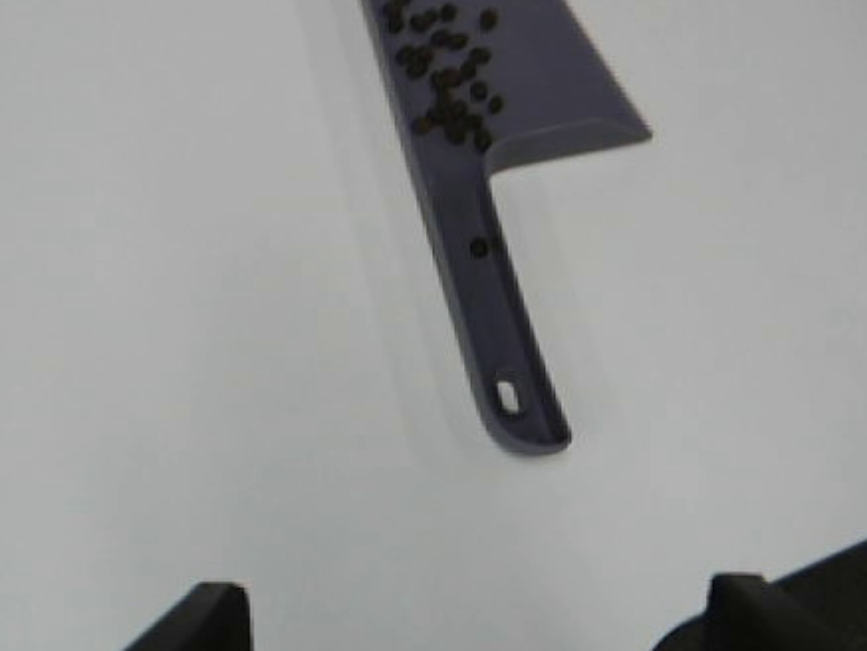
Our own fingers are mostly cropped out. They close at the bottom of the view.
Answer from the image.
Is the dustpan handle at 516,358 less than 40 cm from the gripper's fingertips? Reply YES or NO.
YES

